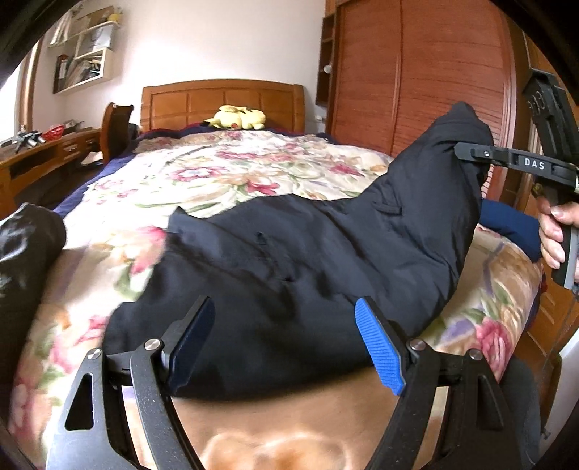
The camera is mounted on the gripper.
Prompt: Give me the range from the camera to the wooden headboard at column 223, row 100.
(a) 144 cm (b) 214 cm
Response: (a) 144 cm

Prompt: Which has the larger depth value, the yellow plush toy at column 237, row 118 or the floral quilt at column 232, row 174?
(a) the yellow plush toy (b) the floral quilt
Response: (a) the yellow plush toy

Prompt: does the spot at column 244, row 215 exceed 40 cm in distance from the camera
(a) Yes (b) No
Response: (b) No

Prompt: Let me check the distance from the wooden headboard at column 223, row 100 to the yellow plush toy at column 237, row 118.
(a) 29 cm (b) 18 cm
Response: (a) 29 cm

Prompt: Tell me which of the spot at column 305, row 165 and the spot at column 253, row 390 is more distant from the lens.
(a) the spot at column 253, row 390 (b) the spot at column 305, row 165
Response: (b) the spot at column 305, row 165

